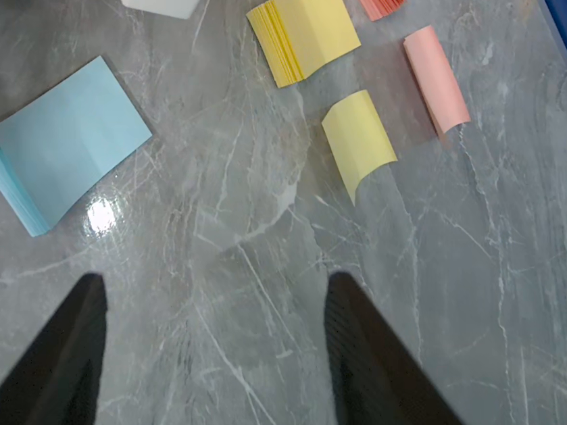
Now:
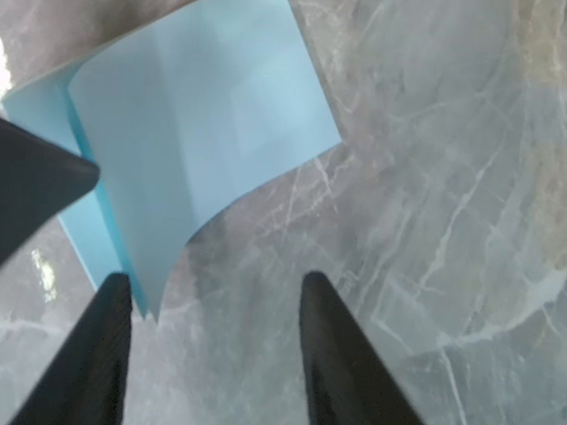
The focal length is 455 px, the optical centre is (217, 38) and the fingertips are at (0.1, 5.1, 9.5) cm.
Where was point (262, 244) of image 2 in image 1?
[123, 204]
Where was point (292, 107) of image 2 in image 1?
[123, 125]
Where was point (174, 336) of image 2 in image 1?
[81, 268]
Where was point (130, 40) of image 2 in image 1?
[30, 106]
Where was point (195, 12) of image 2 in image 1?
[63, 87]
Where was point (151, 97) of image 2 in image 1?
[43, 132]
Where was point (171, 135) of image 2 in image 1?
[61, 148]
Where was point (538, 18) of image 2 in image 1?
[244, 56]
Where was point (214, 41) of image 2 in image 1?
[75, 99]
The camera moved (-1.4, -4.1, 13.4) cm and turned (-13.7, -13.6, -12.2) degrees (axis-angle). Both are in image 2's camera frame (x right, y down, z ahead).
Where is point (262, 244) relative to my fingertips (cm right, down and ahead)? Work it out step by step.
Match in image 1: (123, 204)
Lens distortion: small
Without the rotation = (123, 204) rotated by (13.7, 13.6, 12.2) degrees = (215, 76)
Shift in y = 76 - 244 = -168 px
Pixels from centre = 76 - 38 = 38 px
Depth = (focal length × move down - pixels from centre × move ahead) / shift = (455 × (-4.1) - 38 × 13.4) / (-168) = (-1865.5 - 509.2) / (-168) = -2374.7 / (-168) = 14.1 cm
Right of the camera ≈ 1.4 cm
Down from the camera ≈ 6.0 cm
From the fingertips = (right, down, depth) - fingertips = (1.4, 6.0, 14.1) - (0.1, 5.1, 9.5) = (1.3, 0.9, 4.6) cm
If I closed now, would that point be between the fingertips? no
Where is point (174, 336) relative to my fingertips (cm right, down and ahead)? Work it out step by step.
Match in image 1: (81, 268)
Lens distortion: small
Without the rotation = (81, 268) rotated by (13.7, 13.6, 12.2) degrees = (170, 119)
Shift in y = 119 - 336 = -217 px
Pixels from centre = 119 - 38 = 81 px
Depth = (focal length × move down - pixels from centre × move ahead) / shift = (455 × (-4.1) - 81 × 13.4) / (-217) = (-1865.5 - 1085.4) / (-217) = -2950.9 / (-217) = 13.6 cm
Right of the camera ≈ -1.3 cm
Down from the camera ≈ 8.3 cm
From the fingertips = (right, down, depth) - fingertips = (-1.3, 8.3, 13.6) - (0.1, 5.1, 9.5) = (-1.4, 3.2, 4.1) cm
If I closed now, would that point be between the fingertips? no
